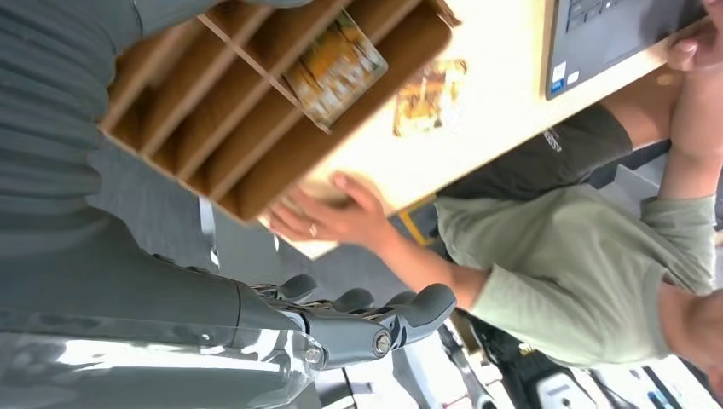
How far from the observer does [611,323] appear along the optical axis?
1.849 ft

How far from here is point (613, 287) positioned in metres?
0.58

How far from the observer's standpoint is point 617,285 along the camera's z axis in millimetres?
586

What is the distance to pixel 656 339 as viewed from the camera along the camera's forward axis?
1.852 feet

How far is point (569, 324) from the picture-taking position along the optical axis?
0.56 meters

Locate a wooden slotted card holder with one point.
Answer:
[257,128]
